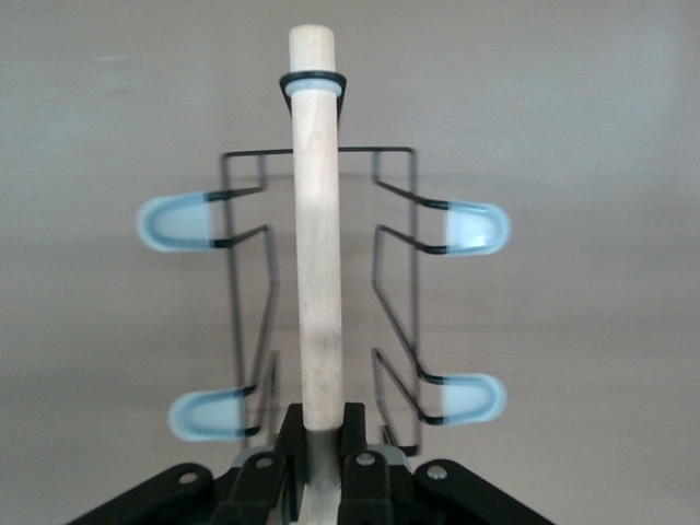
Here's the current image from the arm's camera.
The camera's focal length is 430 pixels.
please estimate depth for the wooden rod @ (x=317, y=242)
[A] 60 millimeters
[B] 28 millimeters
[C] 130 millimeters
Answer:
[C] 130 millimeters
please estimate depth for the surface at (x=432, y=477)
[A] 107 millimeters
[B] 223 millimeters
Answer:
[A] 107 millimeters
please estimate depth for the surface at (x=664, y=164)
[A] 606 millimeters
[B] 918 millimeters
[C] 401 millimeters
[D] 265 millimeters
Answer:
[C] 401 millimeters
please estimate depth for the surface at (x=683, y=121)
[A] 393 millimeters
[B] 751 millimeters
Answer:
[A] 393 millimeters
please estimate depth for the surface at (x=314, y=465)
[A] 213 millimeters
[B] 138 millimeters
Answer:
[B] 138 millimeters
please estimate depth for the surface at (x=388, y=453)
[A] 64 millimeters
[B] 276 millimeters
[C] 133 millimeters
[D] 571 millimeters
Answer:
[C] 133 millimeters
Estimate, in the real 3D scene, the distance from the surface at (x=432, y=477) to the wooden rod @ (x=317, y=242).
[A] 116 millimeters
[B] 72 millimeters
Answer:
[B] 72 millimeters
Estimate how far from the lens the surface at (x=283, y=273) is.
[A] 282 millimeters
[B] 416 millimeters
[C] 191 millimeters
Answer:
[B] 416 millimeters
